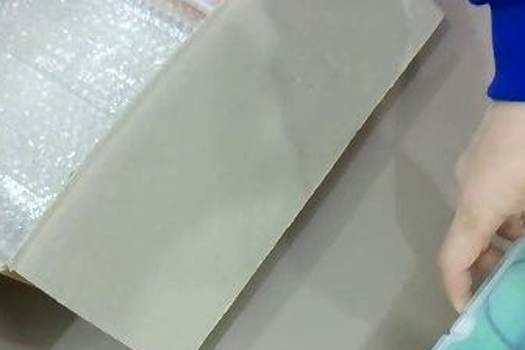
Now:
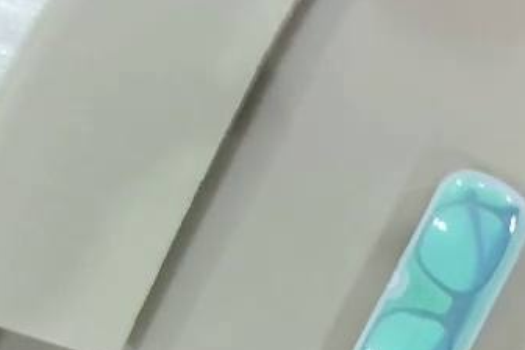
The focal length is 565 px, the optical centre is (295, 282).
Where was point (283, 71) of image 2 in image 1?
[369, 148]
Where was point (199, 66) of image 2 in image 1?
[307, 126]
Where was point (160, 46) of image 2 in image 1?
[279, 100]
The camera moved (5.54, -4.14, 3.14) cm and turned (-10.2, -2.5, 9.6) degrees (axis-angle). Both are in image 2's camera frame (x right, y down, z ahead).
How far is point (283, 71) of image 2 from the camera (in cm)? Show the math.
Same point in image 1: (369, 148)
Lens distortion: too large to triangulate
Depth by eye ≈ 34.1 cm
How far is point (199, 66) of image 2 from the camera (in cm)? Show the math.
Same point in image 1: (307, 126)
Lens distortion: too large to triangulate
Depth by eye ≈ 30.1 cm
